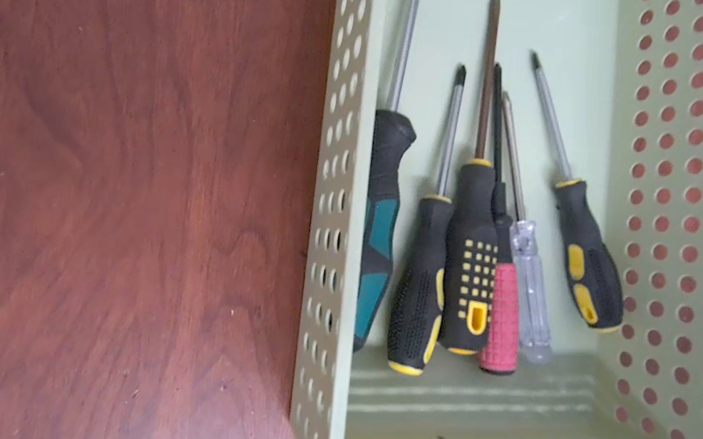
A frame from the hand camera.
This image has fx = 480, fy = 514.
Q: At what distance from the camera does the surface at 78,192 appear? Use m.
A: It's about 0.208 m away.
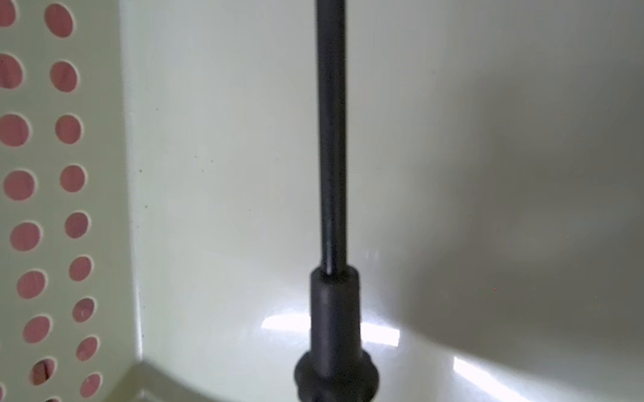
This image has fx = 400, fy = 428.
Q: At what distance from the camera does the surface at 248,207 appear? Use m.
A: It's about 0.134 m away.
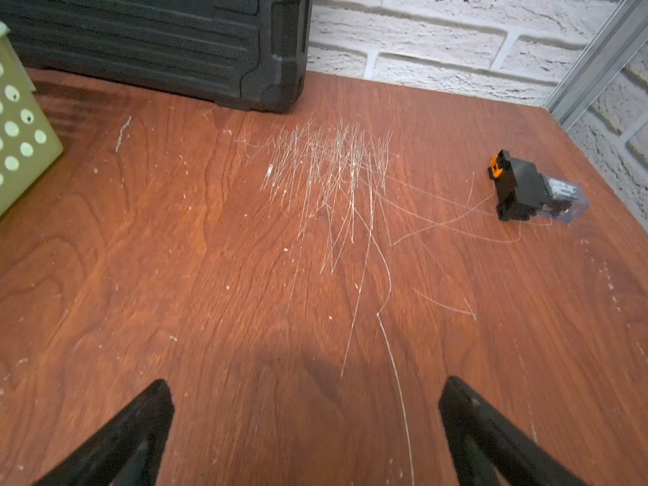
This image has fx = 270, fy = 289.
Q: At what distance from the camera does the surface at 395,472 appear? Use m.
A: It's about 0.129 m away.
